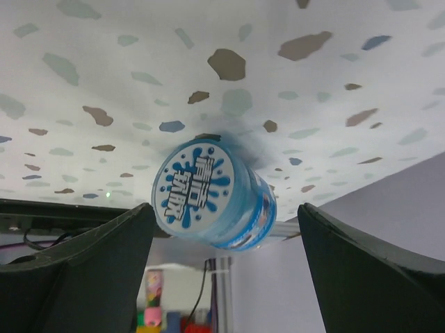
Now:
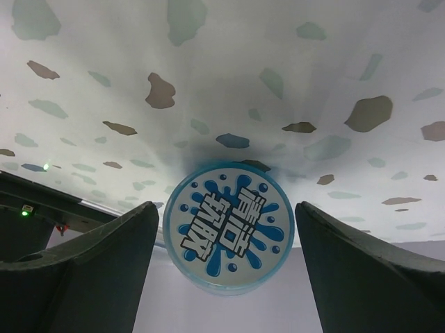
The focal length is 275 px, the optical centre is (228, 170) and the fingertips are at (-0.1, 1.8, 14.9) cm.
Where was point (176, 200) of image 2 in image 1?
[157, 186]
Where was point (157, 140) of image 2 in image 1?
[131, 146]
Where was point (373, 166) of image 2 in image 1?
[289, 100]
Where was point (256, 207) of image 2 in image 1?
[208, 168]
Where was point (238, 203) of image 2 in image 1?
[196, 170]
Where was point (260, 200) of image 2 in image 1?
[210, 161]
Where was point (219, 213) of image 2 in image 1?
[184, 183]
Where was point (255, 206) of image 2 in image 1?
[207, 167]
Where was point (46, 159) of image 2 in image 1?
[91, 187]
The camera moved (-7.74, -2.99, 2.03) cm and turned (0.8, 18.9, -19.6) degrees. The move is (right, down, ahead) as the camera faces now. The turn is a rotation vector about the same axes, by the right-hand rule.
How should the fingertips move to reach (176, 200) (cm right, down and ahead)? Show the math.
Same point in image 1: (157, 186)
Lens distortion: small
Corrected for the turn = (157, 186) rotated by (-0.8, -18.9, 19.6) degrees = (46, 147)
Disparity in x = 46 - 176 = -130 px
Pixels from centre = 46 - 228 = -182 px
Depth = (focal length * move right - pixels from centre * move ahead) / disparity = (275 * (-7.74) - (-182) * 2.03) / (-130) = (-2128.5 - (-369.46)) / (-130) = -1759.04 / (-130) = 13.5 cm
Right of the camera = (x - centre x) * depth / focal length = (176 - 228) * 13.5 / 275 = -2.6 cm
Down from the camera = (y - centre y) * depth / focal length = (200 - 170) * 13.5 / 275 = 1.5 cm
From the fingertips = (right, down, depth) - fingertips = (-2.6, 1.5, 13.5) - (-0.1, 1.8, 14.9) = (-2.5, -0.3, -1.4) cm
Would closing now pinch that exact spot? maybe
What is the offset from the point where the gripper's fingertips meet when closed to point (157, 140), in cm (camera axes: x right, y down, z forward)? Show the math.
Same point in image 1: (131, 146)
Lens distortion: small
Corrected for the turn = (131, 146) rotated by (-0.8, -18.9, 19.6) degrees = (30, 91)
Disparity in x = 30 - 157 = -127 px
Pixels from centre = 30 - 228 = -198 px
Depth = (focal length * move right - pixels from centre * move ahead) / disparity = (275 * (-7.74) - (-198) * 2.03) / (-127) = (-2128.5 - (-401.94)) / (-127) = -1726.56 / (-127) = 13.6 cm
Right of the camera = (x - centre x) * depth / focal length = (157 - 228) * 13.6 / 275 = -3.5 cm
Down from the camera = (y - centre y) * depth / focal length = (140 - 170) * 13.6 / 275 = -1.5 cm
From the fingertips = (right, down, depth) - fingertips = (-3.5, -1.5, 13.6) - (-0.1, 1.8, 14.9) = (-3.4, -3.3, -1.3) cm
Would closing now pinch that exact spot? no
